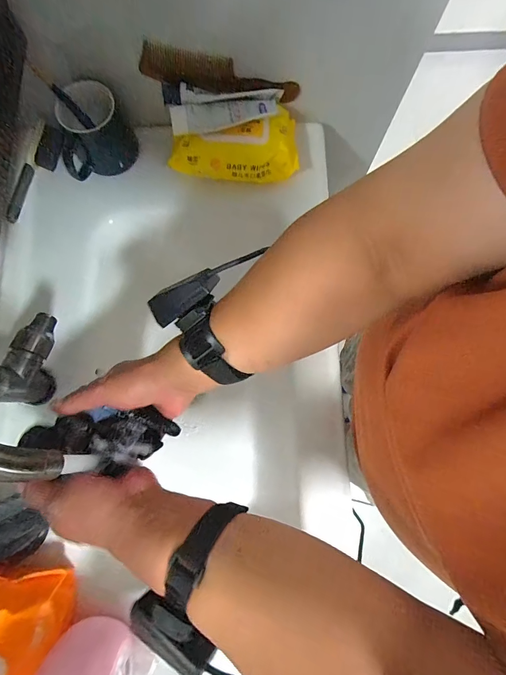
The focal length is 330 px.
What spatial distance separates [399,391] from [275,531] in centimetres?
14.6

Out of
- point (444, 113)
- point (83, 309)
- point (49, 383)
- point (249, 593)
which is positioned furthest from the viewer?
point (444, 113)

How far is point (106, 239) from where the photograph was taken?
50.1 cm

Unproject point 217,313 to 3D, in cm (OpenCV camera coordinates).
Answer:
(-3.0, -2.1, 28.4)

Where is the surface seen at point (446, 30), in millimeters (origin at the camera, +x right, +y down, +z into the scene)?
(254, -404, 437)

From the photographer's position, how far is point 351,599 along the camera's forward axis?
216mm

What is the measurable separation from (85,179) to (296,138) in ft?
1.032

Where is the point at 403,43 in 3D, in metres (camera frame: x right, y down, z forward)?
(0.203, -0.398, 0.450)

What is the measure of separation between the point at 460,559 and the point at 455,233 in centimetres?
18.7

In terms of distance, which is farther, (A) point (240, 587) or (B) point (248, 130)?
(B) point (248, 130)

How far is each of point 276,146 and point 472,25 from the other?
0.970 ft

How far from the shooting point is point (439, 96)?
1.777ft

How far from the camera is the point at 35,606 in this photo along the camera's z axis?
35.2 cm

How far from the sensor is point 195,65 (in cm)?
43.7

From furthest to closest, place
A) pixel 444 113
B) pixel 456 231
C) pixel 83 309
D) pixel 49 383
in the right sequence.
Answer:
pixel 444 113 > pixel 83 309 > pixel 49 383 > pixel 456 231

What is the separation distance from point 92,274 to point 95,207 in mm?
97

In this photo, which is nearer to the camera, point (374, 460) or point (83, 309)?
point (374, 460)

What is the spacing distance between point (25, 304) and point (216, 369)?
1.141ft

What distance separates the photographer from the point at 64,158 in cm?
45.4

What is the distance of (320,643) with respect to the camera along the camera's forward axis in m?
0.196

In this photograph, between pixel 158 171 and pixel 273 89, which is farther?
pixel 158 171

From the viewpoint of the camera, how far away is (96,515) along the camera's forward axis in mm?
265

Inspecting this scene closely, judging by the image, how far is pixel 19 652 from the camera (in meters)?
0.332
